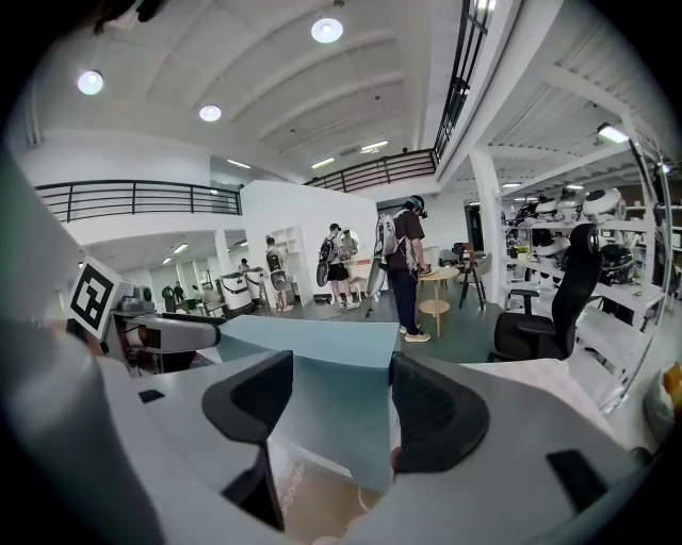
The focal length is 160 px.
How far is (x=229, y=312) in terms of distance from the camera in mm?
3309

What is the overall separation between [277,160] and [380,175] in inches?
179.96

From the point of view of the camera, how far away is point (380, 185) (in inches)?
169.57

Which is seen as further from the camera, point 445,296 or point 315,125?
point 315,125

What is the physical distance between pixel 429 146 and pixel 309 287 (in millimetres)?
7384

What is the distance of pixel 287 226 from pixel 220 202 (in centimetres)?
249.0

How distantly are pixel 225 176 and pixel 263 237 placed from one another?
416.9 centimetres

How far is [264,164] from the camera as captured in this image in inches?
206.69

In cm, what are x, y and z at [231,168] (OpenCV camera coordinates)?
(-439.6, -419.3, 498.9)

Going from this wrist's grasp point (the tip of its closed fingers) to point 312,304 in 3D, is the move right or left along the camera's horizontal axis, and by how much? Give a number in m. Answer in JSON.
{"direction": "left", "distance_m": 0.668}

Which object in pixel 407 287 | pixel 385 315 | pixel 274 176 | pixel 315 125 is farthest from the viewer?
pixel 274 176

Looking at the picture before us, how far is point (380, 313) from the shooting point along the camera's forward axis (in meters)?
2.549

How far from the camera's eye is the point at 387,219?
153.7 centimetres

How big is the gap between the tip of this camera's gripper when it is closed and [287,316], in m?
3.309

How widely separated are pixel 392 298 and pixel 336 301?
1163 mm

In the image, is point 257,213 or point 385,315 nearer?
point 385,315

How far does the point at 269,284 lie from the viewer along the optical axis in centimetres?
379.2

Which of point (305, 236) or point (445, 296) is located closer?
point (445, 296)

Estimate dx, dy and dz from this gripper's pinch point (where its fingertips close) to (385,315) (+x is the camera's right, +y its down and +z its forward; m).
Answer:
(0.676, 0.601, 2.348)

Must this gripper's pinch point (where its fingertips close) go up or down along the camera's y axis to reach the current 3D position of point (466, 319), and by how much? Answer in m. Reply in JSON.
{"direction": "down", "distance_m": 0.545}

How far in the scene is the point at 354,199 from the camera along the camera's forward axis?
3.228 meters

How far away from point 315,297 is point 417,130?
686.6cm

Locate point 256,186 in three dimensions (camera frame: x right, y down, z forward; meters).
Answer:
(-2.451, -2.487, 3.944)

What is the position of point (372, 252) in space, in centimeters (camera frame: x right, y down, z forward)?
(63.0, -45.3, 336.7)

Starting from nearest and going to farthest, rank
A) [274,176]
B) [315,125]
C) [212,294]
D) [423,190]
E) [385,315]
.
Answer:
[385,315] → [212,294] → [423,190] → [315,125] → [274,176]

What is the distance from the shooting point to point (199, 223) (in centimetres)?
319.7

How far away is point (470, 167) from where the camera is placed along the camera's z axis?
244.9 centimetres
